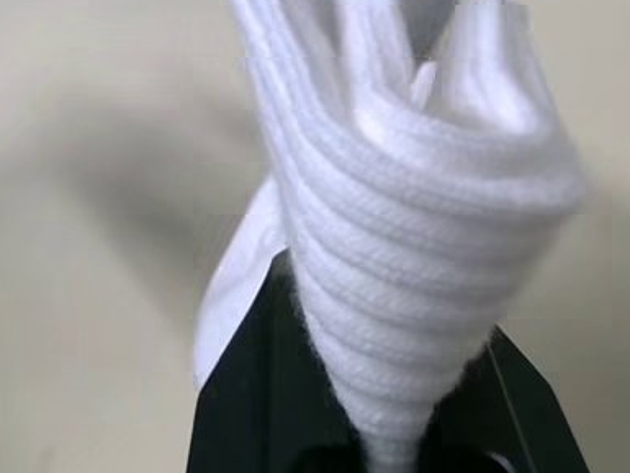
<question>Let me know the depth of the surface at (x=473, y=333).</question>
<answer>2.4 inches</answer>
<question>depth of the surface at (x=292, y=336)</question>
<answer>2.6 inches</answer>
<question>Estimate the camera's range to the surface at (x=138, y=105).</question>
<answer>13.9 inches</answer>
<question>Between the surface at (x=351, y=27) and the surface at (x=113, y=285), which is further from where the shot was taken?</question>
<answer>the surface at (x=113, y=285)</answer>
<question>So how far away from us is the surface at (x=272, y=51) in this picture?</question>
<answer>2.4 inches</answer>
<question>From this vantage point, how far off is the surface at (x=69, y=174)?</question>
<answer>13.8 inches</answer>
